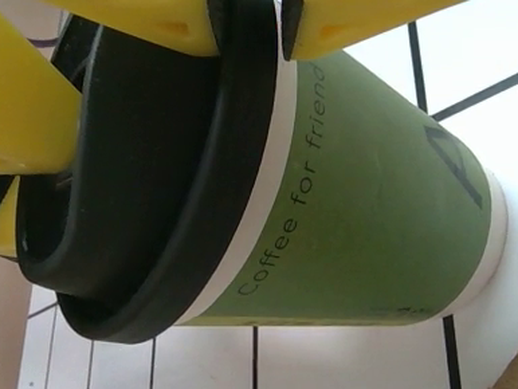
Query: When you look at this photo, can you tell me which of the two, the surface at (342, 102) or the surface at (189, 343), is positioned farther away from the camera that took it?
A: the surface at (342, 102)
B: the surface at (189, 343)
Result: B: the surface at (189, 343)
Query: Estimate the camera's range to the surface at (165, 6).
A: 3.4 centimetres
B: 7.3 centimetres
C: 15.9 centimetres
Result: B: 7.3 centimetres
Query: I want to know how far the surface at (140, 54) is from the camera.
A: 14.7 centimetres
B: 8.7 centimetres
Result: B: 8.7 centimetres
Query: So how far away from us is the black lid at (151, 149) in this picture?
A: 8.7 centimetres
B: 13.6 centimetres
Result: A: 8.7 centimetres
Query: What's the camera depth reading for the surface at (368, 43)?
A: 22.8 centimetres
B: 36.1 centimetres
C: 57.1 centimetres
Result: A: 22.8 centimetres
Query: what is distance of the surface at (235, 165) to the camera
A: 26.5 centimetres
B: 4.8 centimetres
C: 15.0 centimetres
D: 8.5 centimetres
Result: D: 8.5 centimetres
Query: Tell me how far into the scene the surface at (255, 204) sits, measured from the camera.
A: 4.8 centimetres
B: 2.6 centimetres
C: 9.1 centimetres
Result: C: 9.1 centimetres
